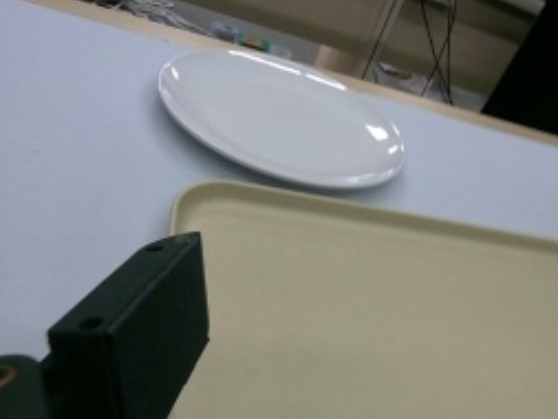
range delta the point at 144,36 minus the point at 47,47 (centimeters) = 7.3
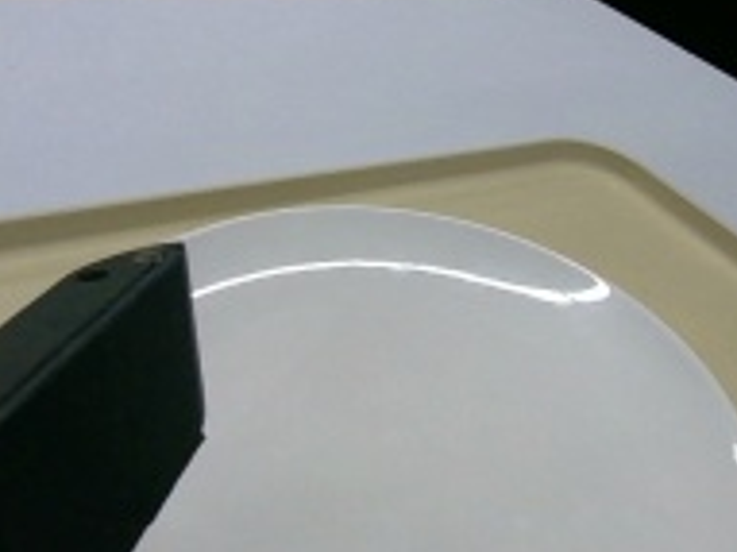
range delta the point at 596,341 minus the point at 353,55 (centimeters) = -18.8
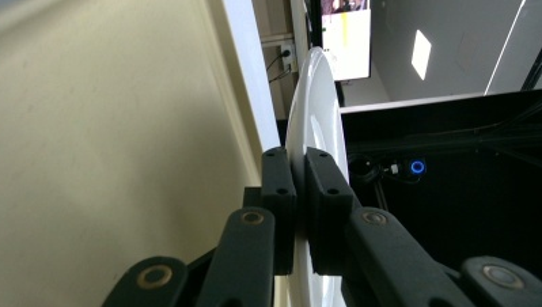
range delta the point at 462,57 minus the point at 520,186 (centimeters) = 158.4
